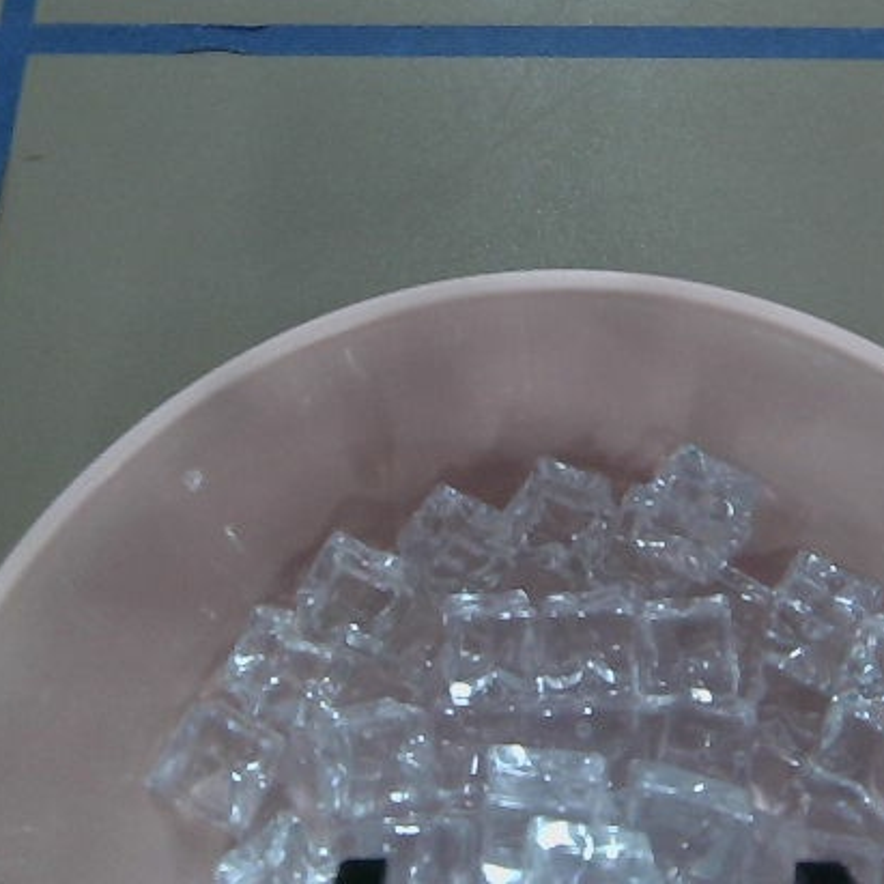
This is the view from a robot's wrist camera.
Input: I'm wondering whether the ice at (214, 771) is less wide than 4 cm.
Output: Yes.
